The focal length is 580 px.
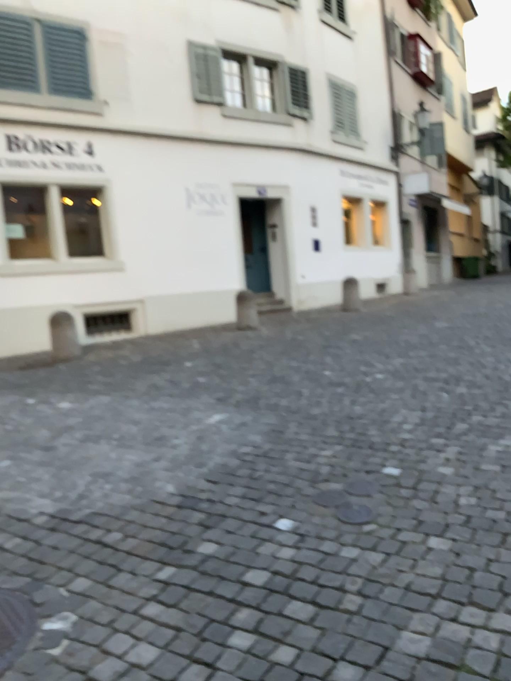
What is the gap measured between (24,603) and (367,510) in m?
1.54

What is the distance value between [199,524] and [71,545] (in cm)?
60

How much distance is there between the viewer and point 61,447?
400cm

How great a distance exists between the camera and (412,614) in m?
1.98

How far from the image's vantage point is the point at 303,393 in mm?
4719

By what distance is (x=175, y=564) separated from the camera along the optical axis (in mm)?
2443

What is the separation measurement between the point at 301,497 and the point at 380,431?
1004 mm

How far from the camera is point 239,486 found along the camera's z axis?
3.12m

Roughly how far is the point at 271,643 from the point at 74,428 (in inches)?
112

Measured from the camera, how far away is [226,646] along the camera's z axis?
1.94m

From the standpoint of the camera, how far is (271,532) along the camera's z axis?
2.62 m

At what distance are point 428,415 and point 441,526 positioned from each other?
1.49 metres

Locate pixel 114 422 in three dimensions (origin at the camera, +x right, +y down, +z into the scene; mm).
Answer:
(-1071, 689, 4406)

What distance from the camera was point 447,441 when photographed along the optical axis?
3.45 m

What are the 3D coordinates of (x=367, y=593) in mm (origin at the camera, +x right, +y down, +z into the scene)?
(416, 958, 2117)

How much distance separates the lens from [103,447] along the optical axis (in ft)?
12.9

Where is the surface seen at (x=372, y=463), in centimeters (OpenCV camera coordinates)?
(67, 73, 325)
